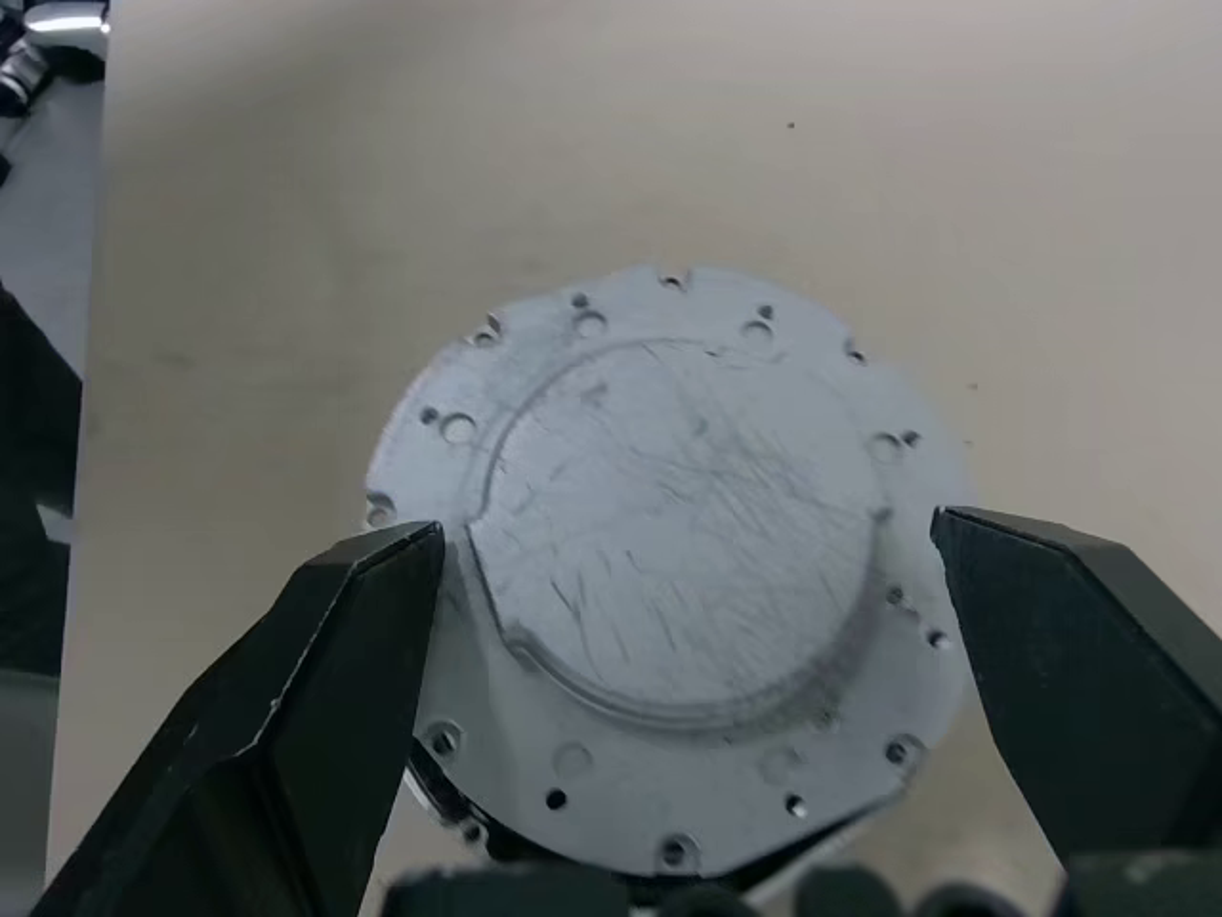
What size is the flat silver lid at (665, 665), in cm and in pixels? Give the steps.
Real size ≈ 8.3 cm
Opposite edges: (663, 880), (669, 271)
Size in the image = √((669 - 663)² + (880 - 271)²) = 609 px
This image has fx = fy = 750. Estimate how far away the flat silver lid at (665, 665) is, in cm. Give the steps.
Depth = focal length × real size / size in the image = 750 × 8.3 / 609 = 10.2 cm
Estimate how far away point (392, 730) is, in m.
0.081
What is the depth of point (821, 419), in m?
0.106
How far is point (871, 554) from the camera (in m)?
0.100
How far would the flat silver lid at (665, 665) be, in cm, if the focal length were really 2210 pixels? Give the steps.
Depth = focal length × real size / size in the image = 2210 × 8.3 / 609 = 30.1 cm
